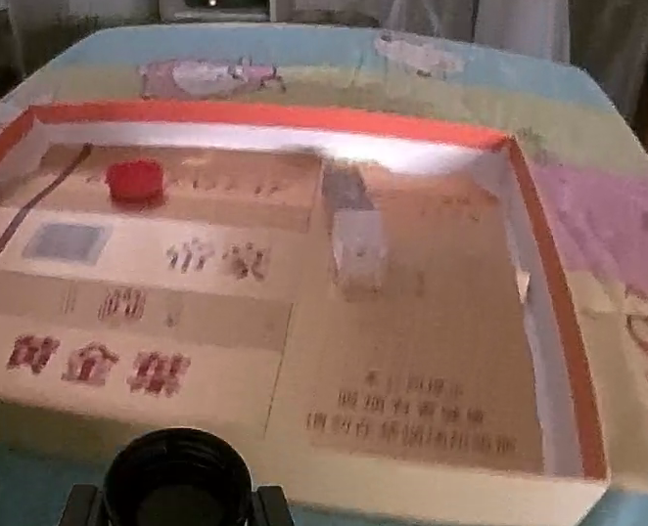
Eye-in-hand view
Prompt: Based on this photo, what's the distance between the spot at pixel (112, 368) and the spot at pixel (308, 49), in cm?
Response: 40cm

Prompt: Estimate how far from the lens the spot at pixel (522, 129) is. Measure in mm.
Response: 428mm

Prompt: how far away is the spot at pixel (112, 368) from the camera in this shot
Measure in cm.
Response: 22cm

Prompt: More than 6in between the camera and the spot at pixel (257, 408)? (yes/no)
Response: Yes

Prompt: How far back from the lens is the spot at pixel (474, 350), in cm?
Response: 24cm

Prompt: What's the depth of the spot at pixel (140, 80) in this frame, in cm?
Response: 47cm

